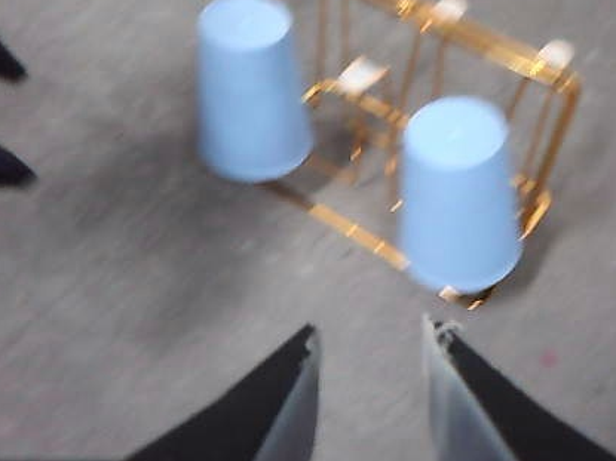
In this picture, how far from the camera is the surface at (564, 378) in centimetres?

43.2 centimetres

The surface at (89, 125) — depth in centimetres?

56.7 centimetres

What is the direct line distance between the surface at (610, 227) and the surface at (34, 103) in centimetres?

47.7 centimetres

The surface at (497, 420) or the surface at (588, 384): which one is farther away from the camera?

the surface at (588, 384)

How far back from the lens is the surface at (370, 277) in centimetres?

48.0 centimetres

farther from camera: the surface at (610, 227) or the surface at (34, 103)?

the surface at (34, 103)

